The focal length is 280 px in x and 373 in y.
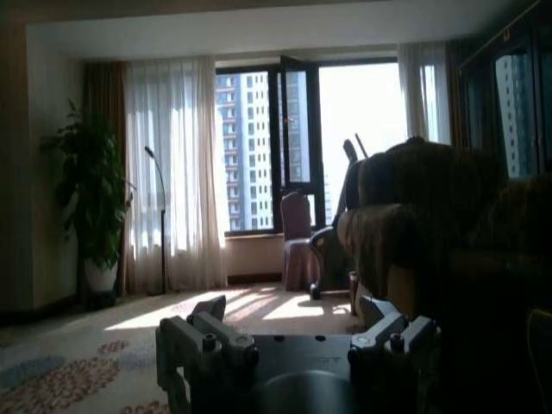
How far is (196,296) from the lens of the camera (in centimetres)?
327.2

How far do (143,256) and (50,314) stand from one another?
1.066m

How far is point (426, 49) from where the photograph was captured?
149.30 inches

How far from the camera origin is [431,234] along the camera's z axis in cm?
121.7

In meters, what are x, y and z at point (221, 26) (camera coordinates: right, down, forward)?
(-0.632, -1.542, 3.084)

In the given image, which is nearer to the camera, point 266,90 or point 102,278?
point 102,278

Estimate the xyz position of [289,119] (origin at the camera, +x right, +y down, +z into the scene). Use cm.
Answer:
(15.4, -98.7, 397.0)

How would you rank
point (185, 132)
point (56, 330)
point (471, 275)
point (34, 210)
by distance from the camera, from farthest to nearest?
point (185, 132)
point (34, 210)
point (56, 330)
point (471, 275)

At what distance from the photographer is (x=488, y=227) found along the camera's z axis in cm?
163.9

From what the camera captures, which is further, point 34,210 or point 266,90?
point 266,90

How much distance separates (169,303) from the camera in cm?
308.8

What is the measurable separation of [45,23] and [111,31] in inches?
23.23

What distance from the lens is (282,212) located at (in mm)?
3745

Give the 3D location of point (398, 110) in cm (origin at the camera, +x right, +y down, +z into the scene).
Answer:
(168.7, -106.8, 391.3)

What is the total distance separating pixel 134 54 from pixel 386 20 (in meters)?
3.095

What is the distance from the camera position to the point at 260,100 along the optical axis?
4.016 metres

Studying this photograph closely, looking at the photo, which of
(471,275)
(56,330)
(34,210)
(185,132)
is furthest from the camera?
(185,132)

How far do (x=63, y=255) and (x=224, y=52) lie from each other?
267.9 centimetres

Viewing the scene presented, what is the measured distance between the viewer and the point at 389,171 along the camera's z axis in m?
1.856

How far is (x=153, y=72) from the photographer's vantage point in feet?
12.527

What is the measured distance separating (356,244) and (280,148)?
258.1cm

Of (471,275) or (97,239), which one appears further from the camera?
(97,239)

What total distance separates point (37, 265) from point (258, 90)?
3.007 m
